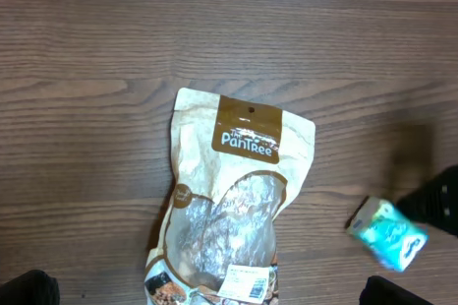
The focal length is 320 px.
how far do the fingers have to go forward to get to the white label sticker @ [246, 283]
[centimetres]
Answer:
around 16.4 cm
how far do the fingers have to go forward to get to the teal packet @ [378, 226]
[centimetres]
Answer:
around 21.2 cm
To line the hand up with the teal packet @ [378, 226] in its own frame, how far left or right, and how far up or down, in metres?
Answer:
right 0.184 m / down 0.125 m
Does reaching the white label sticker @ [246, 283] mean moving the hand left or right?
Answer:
right
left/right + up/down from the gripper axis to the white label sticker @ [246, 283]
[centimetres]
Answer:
right 3.8 cm / down 15.9 cm
